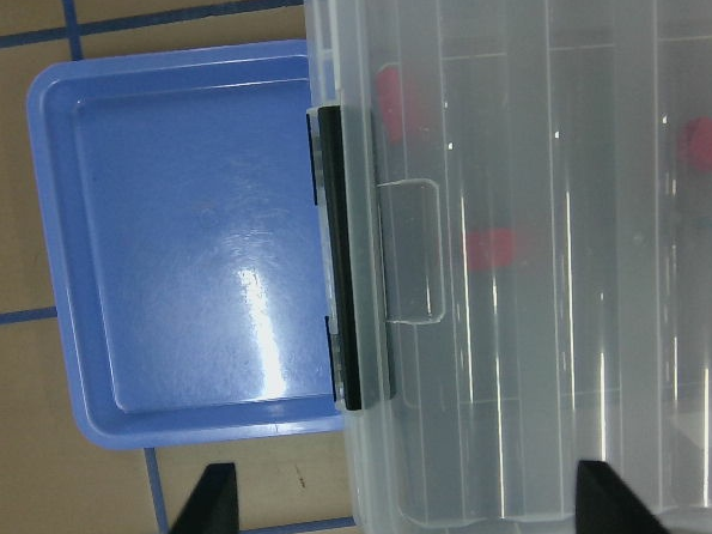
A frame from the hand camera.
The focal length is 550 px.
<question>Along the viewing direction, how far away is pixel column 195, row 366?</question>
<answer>20.0 inches</answer>
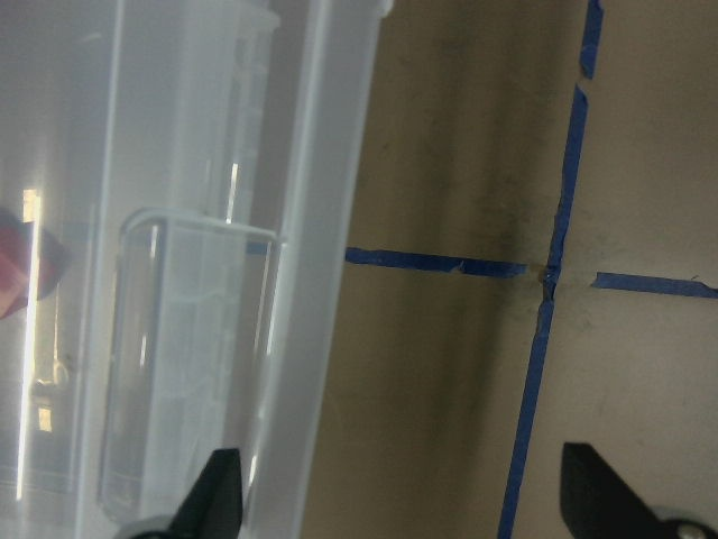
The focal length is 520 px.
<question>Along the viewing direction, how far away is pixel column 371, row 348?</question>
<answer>12.9 inches</answer>
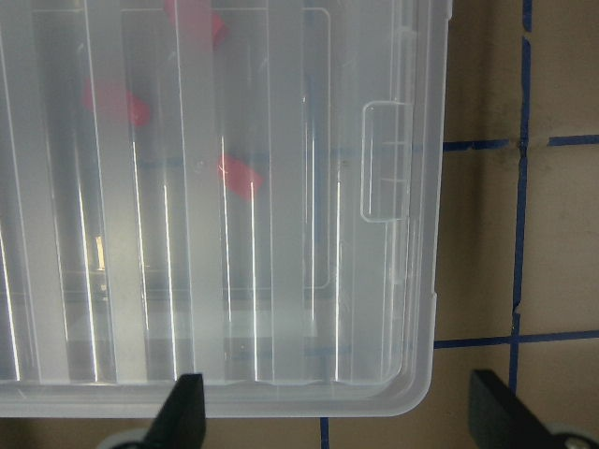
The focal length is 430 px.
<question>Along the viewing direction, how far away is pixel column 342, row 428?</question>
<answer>21.7 inches</answer>
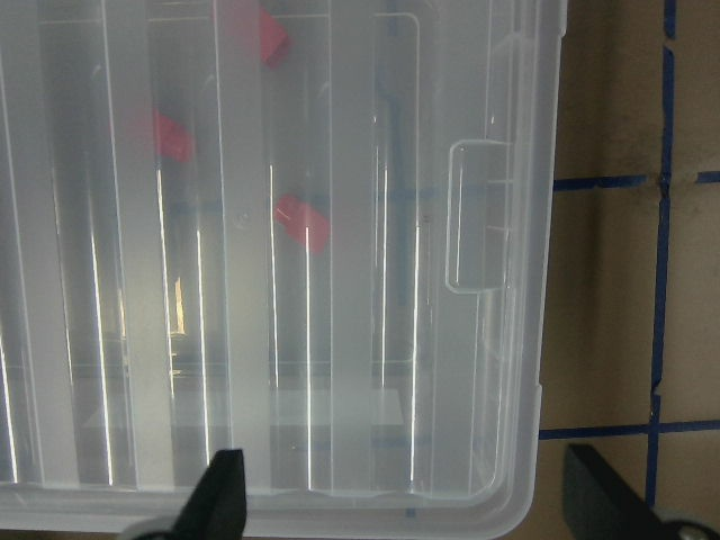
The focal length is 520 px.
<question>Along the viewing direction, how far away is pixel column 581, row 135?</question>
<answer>18.1 inches</answer>
